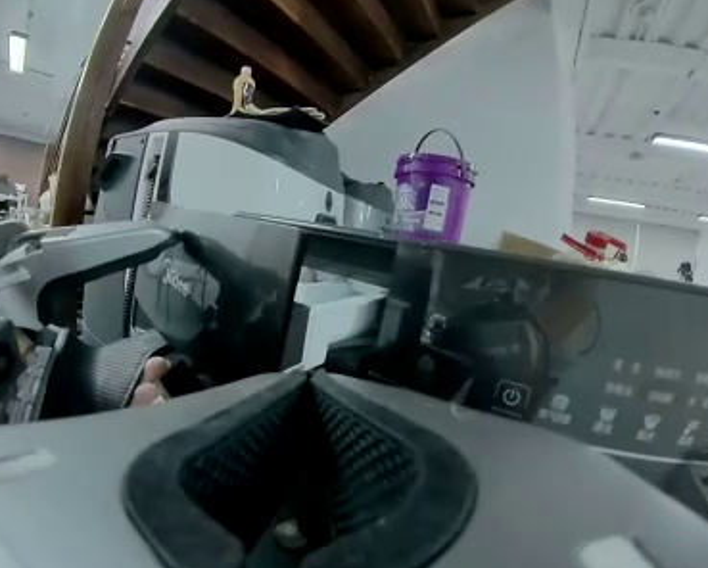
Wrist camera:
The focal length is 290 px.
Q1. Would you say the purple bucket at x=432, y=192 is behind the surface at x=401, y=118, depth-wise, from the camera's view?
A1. no

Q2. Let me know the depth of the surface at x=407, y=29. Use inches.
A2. 50.7 in

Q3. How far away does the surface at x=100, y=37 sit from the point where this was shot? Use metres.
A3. 0.746 m

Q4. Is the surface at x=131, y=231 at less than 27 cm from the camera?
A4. yes

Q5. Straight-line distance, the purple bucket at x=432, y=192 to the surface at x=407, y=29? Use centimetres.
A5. 150.5 cm

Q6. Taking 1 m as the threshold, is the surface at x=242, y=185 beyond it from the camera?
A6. no

